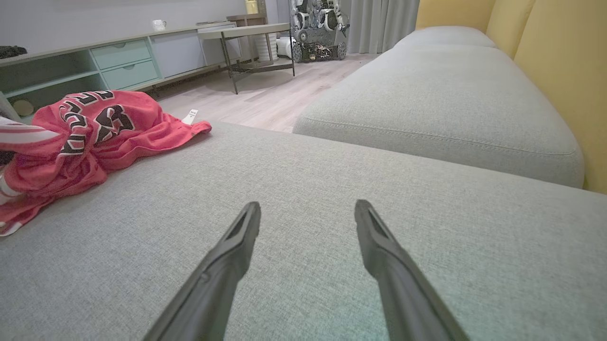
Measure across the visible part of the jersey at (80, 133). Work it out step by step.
True span ≈ 10.7 cm
Edges: (62, 98), (105, 180)
Span in the image = √((105 − 62)² + (180 − 98)²) = 93 px
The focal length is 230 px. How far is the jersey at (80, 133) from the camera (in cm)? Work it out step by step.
Depth = focal length × true span / span in the image = 230 × 10.7 / 93 = 26.5 cm
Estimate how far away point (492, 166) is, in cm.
38.7
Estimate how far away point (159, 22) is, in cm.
191.9
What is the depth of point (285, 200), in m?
0.226
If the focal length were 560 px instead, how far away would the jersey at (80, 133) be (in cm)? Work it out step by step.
Depth = focal length × true span / span in the image = 560 × 10.7 / 93 = 64.4 cm
